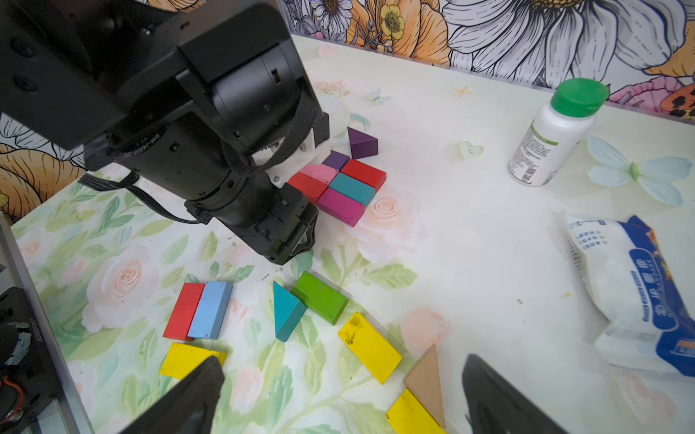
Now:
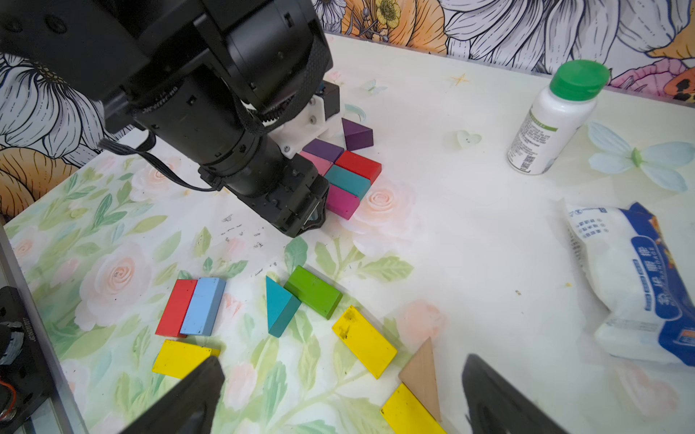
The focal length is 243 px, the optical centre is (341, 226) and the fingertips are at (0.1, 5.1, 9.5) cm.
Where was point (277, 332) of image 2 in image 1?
[283, 337]
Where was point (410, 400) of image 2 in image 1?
[414, 405]
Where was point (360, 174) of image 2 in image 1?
[365, 182]
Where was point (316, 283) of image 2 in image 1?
[322, 289]
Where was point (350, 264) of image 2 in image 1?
[355, 271]
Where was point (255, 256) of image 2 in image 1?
[261, 261]
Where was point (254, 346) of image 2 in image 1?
[260, 350]
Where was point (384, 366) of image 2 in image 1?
[389, 372]
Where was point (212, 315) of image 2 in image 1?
[219, 318]
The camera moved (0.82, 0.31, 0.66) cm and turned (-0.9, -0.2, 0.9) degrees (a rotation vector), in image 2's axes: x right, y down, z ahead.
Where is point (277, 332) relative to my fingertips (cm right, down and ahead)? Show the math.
Same point in image 1: (283, 337)
Lens distortion: small
With the camera's turn undone = (283, 337) rotated by (0.9, 0.2, -0.9) degrees = (286, 333)
Shift in x = 286 − 277 = 9 px, too small to triangulate
Depth ≈ 25.0 cm
Right of the camera ≈ -6.6 cm
Down from the camera ≈ 10.2 cm
From the fingertips = (right, down, depth) − fingertips = (-6.6, 10.2, 25.0) − (0.1, 5.1, 9.5) = (-6.7, 5.1, 15.5) cm
Between the fingers? no
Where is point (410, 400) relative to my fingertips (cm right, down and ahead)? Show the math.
Same point in image 1: (414, 405)
Lens distortion: small
With the camera's turn undone = (414, 405) rotated by (0.9, 0.2, -0.9) degrees = (417, 398)
Shift in x = 417 − 410 = 7 px, too small to triangulate
Depth ≈ 20.2 cm
Right of the camera ≈ 5.8 cm
Down from the camera ≈ 13.4 cm
From the fingertips = (right, down, depth) − fingertips = (5.8, 13.4, 20.2) − (0.1, 5.1, 9.5) = (5.7, 8.3, 10.7) cm
Between the fingers? no
